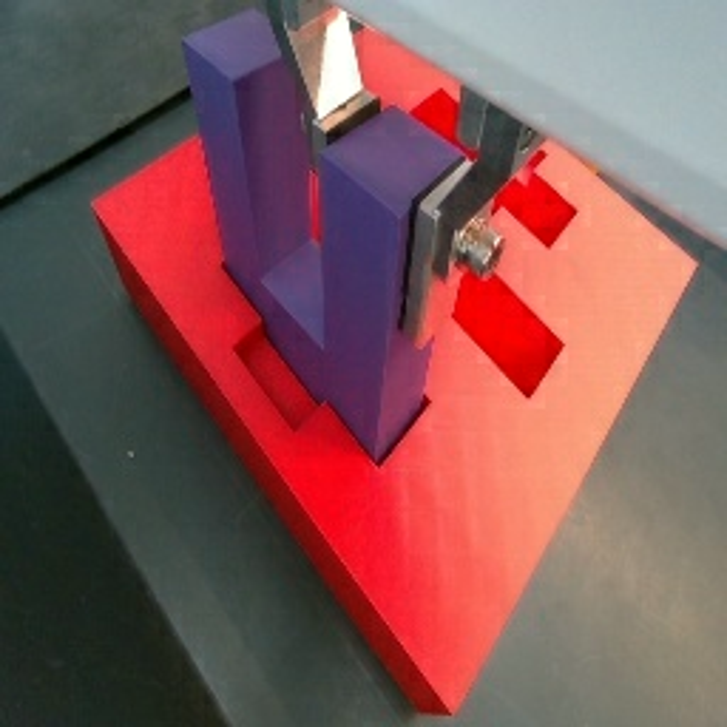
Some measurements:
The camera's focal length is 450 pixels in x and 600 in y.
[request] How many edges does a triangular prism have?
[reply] Nine edges
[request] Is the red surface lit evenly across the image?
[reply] No, it looks paler and more washed out toward the right side.
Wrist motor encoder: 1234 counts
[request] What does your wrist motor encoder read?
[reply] The wrist motor encoder reads 1234 counts.
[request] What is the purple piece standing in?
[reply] A slot in the red base
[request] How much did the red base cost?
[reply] Can't tell from the photo
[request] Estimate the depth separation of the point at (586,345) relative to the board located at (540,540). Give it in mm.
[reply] Estimated 41 mm.
